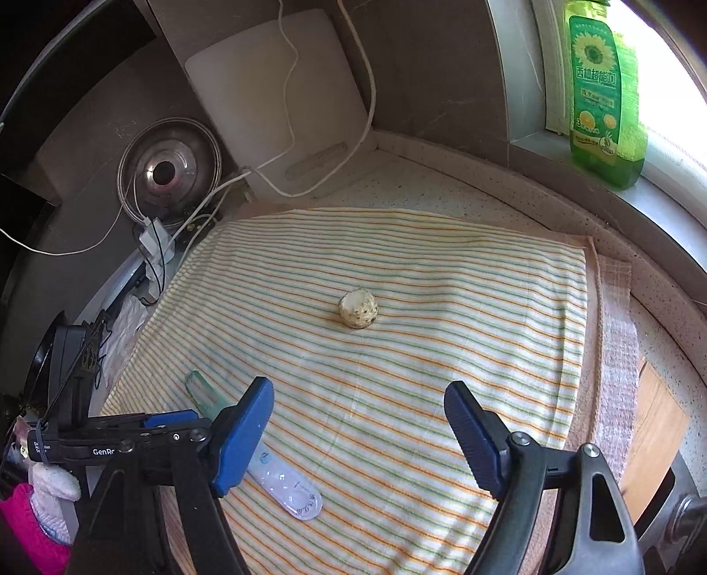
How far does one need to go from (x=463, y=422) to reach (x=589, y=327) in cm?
16.2

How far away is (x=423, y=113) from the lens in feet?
1.06

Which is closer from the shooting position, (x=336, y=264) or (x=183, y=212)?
(x=336, y=264)

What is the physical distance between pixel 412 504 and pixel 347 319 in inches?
5.91

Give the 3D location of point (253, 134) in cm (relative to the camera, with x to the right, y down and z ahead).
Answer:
(-17.4, -29.3, 37.3)

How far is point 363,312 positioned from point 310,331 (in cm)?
5.6

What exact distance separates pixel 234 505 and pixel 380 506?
0.12 m

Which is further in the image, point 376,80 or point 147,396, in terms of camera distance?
point 376,80

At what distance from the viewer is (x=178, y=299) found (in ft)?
1.20

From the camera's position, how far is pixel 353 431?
0.17 meters

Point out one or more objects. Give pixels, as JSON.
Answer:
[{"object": "green bottle", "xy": [603, 93]}]

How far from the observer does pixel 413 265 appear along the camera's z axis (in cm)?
25.2

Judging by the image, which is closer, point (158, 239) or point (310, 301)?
point (310, 301)

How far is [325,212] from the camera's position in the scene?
35.4 centimetres

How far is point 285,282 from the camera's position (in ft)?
0.98

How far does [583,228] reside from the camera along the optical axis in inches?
7.96

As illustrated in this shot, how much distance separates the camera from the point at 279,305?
0.28 meters

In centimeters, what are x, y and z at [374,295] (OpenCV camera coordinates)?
(1.7, -1.1, 24.8)
